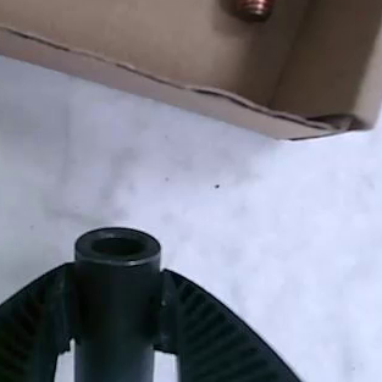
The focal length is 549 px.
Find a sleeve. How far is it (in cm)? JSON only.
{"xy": [117, 328], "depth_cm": 12.5}
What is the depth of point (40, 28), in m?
0.152
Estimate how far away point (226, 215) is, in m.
0.159
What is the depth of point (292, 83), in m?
0.150
